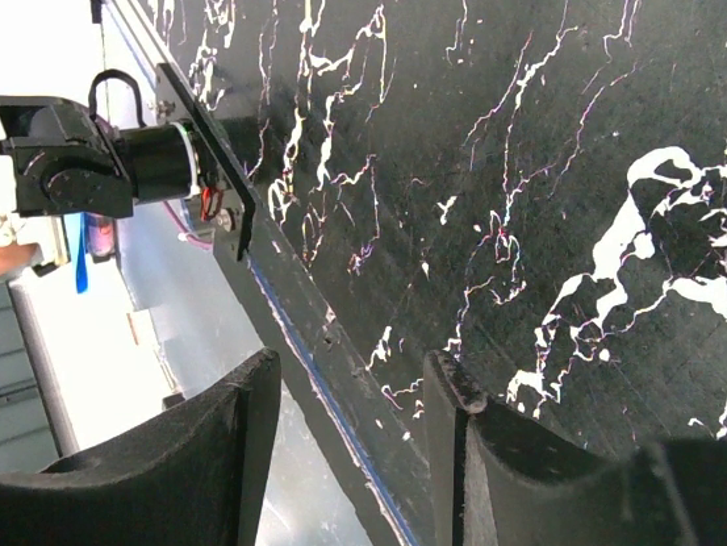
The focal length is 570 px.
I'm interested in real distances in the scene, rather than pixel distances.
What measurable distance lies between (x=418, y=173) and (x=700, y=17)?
13.1 cm

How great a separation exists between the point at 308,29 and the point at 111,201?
22.2 cm

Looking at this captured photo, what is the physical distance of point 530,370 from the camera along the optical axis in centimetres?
23.1

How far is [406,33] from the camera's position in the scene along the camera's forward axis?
246 mm

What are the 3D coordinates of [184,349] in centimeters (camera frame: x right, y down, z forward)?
(-23.6, 10.1, 75.6)

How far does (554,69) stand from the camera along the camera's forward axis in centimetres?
19.0

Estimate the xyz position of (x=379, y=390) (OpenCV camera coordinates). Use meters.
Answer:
(0.010, 0.071, 0.341)

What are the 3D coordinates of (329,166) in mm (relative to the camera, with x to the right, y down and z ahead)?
(-19, -60, 327)

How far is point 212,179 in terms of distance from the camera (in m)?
0.479

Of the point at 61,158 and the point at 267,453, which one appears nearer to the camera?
the point at 267,453

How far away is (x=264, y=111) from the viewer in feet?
1.241

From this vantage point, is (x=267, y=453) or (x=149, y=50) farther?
(x=149, y=50)

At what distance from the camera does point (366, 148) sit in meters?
0.293

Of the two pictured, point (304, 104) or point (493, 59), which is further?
point (304, 104)

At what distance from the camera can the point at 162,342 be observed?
2.849ft

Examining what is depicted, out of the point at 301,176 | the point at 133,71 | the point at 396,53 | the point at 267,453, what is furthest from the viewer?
the point at 133,71

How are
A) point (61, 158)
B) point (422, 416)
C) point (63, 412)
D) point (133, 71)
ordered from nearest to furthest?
point (422, 416), point (61, 158), point (133, 71), point (63, 412)

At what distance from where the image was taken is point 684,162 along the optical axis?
161 mm

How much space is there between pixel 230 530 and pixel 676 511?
84 millimetres

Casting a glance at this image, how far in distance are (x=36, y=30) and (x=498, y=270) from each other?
64.9 cm

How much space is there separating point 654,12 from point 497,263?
0.105m

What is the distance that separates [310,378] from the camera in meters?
0.417

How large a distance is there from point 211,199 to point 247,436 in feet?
1.341
